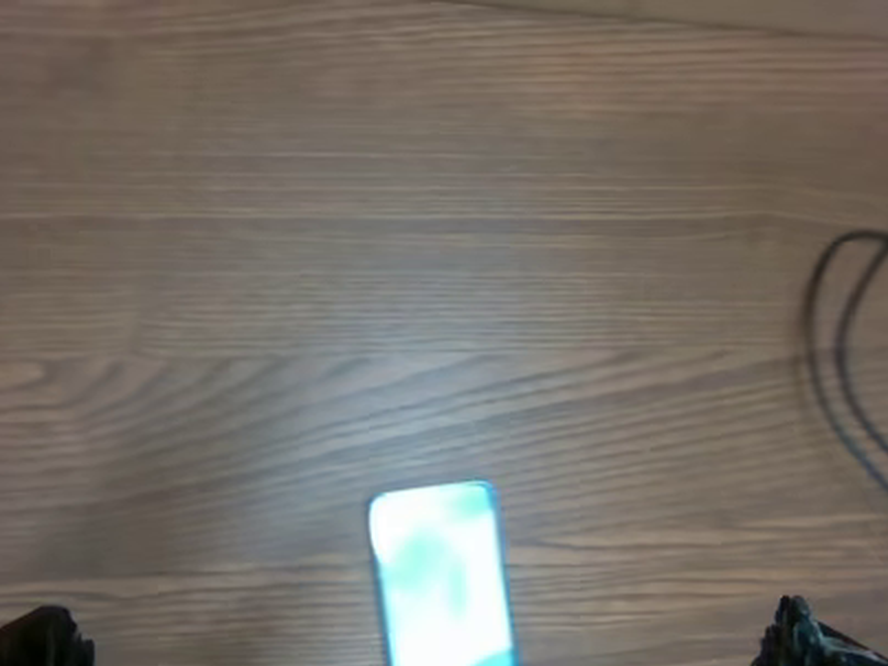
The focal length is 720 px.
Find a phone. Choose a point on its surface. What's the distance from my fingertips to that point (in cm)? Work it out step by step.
Where the fingertips would meet: pixel (425, 650), depth: about 9.5 cm
Phone: pixel (434, 524), depth: about 42.6 cm
Ahead = object depth - fingertip depth = 42.6 - 9.5 = 33.1 cm
Right of the fingertips: about 0.2 cm
Down from the fingertips: about 4.2 cm
Straight-line distance = sqrt(ahead^2 + right^2 + down^2) = sqrt(33.1^2 + 0.2^2 + 4.2^2) = 33.4 cm
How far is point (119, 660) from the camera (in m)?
0.39
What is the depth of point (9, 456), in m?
0.40
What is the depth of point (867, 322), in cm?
52.9
